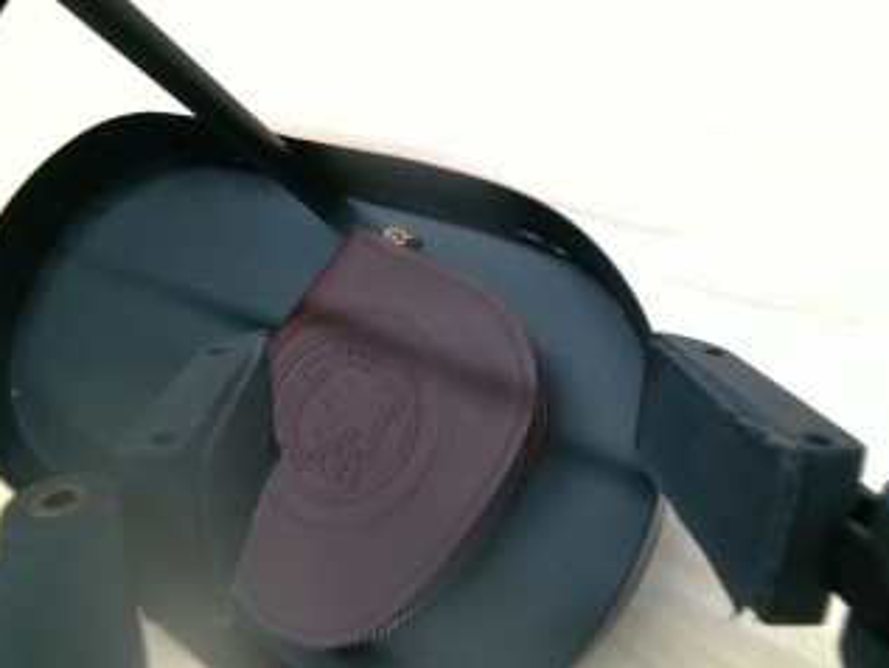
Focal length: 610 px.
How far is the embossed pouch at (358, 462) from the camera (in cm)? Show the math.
Actual span ≈ 10.6 cm
Endpoints: (254, 611), (481, 287)
Span in pixels = √((481 − 254)² + (611 − 287)²) = 396 px
Depth = focal length × actual span ÷ span in pixels = 610 × 10.6 ÷ 396 = 16.3 cm
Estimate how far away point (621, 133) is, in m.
0.194
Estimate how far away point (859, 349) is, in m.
0.148
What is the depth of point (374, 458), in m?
0.160
